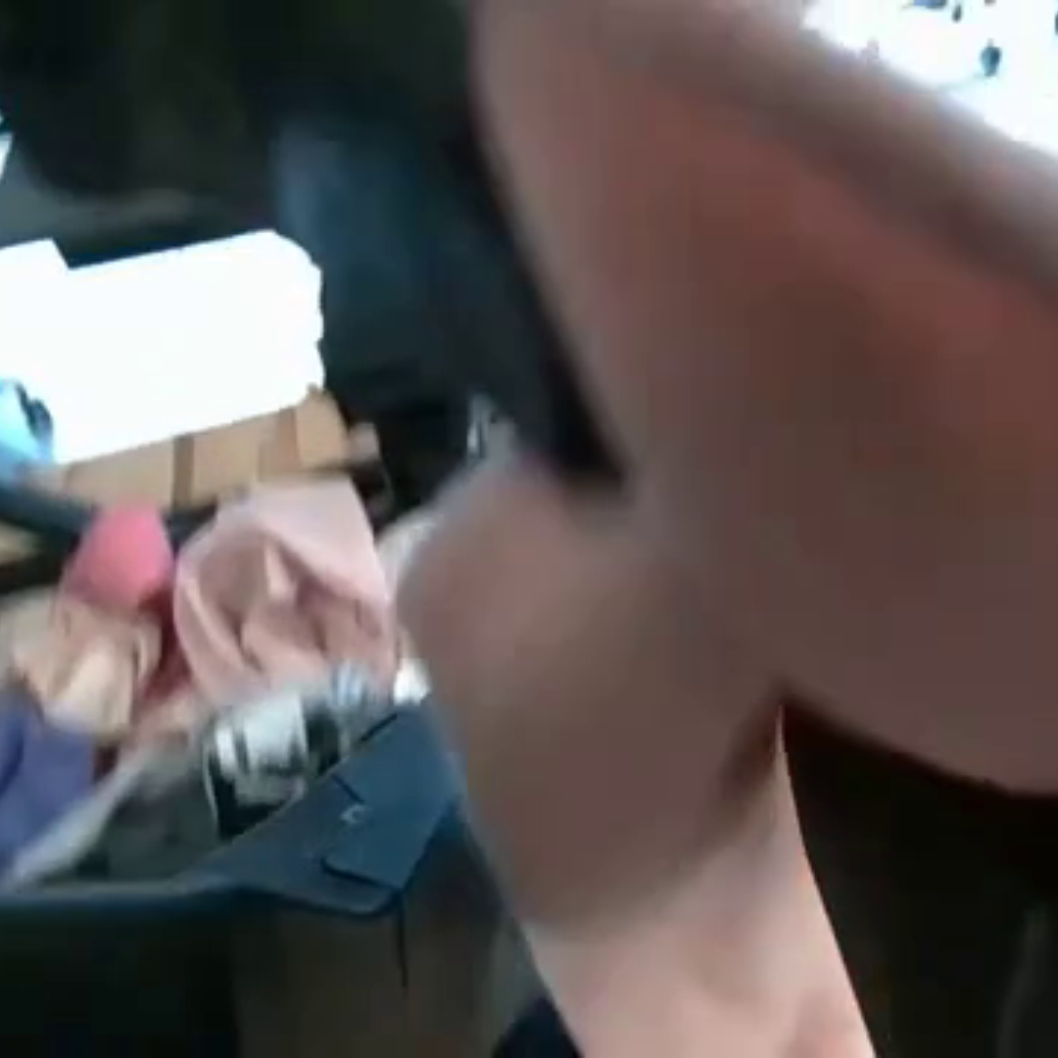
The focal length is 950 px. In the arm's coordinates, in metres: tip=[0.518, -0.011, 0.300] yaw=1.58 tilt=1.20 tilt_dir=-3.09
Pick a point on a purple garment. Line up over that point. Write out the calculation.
Purple garment: pixel (22, 774)
Spot straight below the gripper: below the image
Offset right in the image ~ -0.297 m
Offset up in the image ~ 0.176 m
Image right, in the arm's axes = (cos(yaw), sin(yaw)) = (cos(1.58), sin(1.58)) = (-0.009, 1.000)
Image up, in the arm's axes = (-sin(yaw), cos(yaw)) = (-1.000, -0.009)
Move = offset right * image right + offset up * image up = -0.297 * (-0.009, 1.000) + 0.176 * (-1.000, -0.009) = (-0.173, -0.299) m
Target = tip + move = (0.518, -0.011) + (-0.173, -0.299) = (0.345, -0.310) m
Length of the move = sqrt((-0.173)**2 + (-0.299)**2) = 0.345 m
Lined up before the move (within 0.02 m)? 0.345 >= 0.02, so no
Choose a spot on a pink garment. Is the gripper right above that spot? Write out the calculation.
Pink garment: pixel (283, 592)
Spot straight below the gripper: below the image
Offset right in the image ~ -0.191 m
Offset up in the image ~ 0.265 m
Image right, in the arm's axes = (cos(yaw), sin(yaw)) = (cos(1.58), sin(1.58)) = (-0.009, 1.000)
Image up, in the arm's axes = (-sin(yaw), cos(yaw)) = (-1.000, -0.009)
Move = offset right * image right + offset up * image up = -0.191 * (-0.009, 1.000) + 0.265 * (-1.000, -0.009) = (-0.263, -0.193) m
Target = tip + move = (0.518, -0.011) + (-0.263, -0.193) = (0.255, -0.204) m
Length of the move = sqrt((-0.263)**2 + (-0.193)**2) = 0.326 m
Lined up (within 0.02 m)? 0.326 >= 0.02, so no
